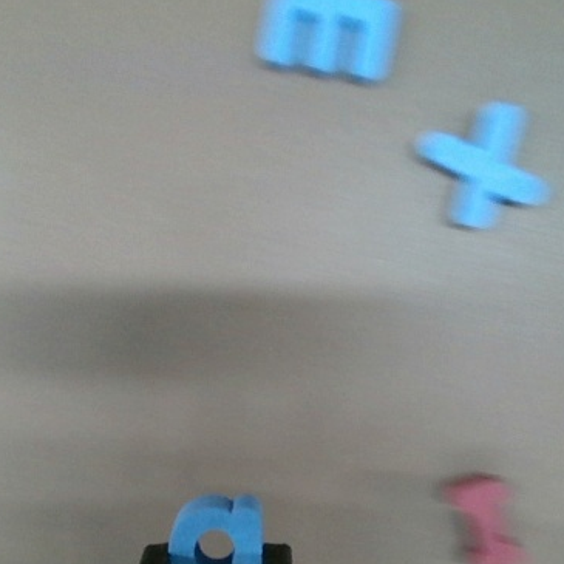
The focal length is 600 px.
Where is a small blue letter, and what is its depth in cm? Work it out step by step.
Pixel: (306, 22)
Edges: (262, 20), (395, 41)
Size in pixels = √((395 - 262)² + (41 - 20)²) = 135 px
Physical size ≈ 4.2 cm
Distance from the camera = focal length × physical size / size in pixels = 600 × 4.2 / 135 = 18.7 cm
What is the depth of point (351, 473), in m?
0.205
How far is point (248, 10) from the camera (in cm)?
18.7
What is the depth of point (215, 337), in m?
0.203
